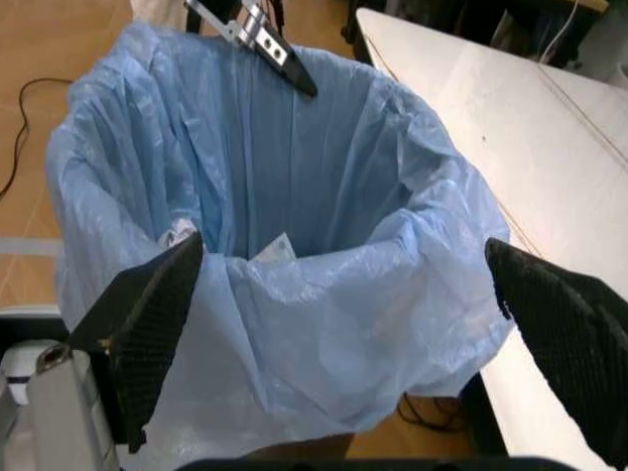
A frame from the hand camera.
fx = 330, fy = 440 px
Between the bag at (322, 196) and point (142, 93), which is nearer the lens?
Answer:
Point (142, 93)
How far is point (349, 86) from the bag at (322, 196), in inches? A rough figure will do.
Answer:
3 in
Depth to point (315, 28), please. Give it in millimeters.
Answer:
2337 mm
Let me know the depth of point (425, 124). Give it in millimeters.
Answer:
232 mm
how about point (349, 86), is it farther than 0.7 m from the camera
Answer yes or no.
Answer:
No
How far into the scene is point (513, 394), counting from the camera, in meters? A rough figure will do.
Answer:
0.26 m
